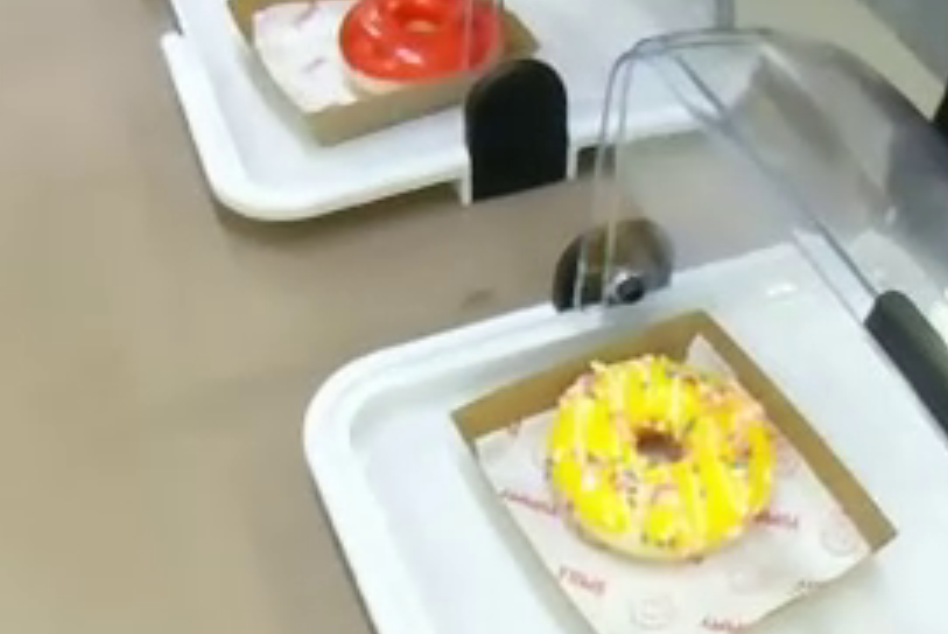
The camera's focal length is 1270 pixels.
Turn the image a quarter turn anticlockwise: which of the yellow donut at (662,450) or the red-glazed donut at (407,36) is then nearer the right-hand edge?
The yellow donut.

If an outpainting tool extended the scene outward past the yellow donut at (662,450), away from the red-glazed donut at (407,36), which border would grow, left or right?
Right.

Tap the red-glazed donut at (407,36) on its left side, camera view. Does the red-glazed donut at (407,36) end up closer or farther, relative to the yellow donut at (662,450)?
Closer.

